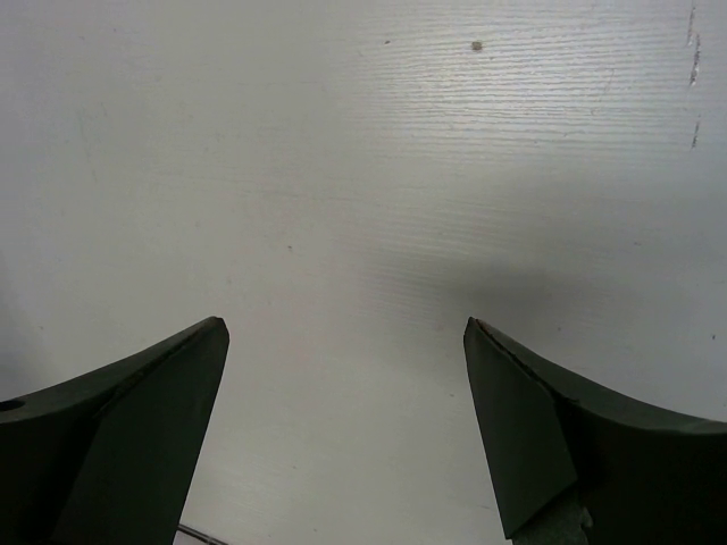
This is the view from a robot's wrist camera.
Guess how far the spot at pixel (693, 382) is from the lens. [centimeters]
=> ~26.3 cm
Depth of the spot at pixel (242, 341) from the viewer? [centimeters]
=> ~39.0 cm
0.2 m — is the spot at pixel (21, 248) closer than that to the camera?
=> no
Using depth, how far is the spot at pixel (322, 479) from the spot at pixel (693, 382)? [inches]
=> ~11.7 in
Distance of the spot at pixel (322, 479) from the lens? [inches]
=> ~15.7 in
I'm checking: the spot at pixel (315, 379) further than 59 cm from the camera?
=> no
